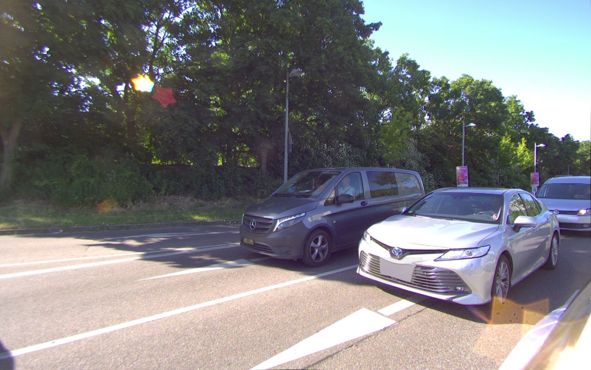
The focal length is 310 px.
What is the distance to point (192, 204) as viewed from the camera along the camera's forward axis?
13400 mm

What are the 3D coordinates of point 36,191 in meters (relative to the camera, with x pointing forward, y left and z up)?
(11.27, 9.42, -0.37)

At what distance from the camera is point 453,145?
32.7m

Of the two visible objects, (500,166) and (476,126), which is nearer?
(476,126)

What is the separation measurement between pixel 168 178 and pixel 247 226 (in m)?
9.34

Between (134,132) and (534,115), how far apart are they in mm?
56961

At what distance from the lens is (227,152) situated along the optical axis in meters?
18.8

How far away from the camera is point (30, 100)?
9855 mm

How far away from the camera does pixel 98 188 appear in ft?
39.3

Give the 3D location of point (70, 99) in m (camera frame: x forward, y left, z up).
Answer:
(13.50, 9.78, 3.49)

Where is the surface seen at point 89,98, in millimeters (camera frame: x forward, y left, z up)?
(11231, 7417, 2935)

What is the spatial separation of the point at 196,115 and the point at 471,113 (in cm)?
2651

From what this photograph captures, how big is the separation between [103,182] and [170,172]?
2.76 metres

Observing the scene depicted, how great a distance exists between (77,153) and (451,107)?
28.4 m

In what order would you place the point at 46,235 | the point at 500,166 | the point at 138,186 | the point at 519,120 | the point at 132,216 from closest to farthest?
the point at 46,235, the point at 132,216, the point at 138,186, the point at 500,166, the point at 519,120

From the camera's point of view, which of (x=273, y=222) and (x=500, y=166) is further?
(x=500, y=166)

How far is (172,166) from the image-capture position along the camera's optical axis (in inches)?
648

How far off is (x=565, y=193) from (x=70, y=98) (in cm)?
2022

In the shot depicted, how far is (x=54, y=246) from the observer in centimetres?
694

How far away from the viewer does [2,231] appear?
27.8ft

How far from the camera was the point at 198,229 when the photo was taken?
32.0 feet

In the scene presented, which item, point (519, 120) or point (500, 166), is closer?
point (500, 166)

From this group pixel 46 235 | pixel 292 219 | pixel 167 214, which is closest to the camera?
pixel 292 219
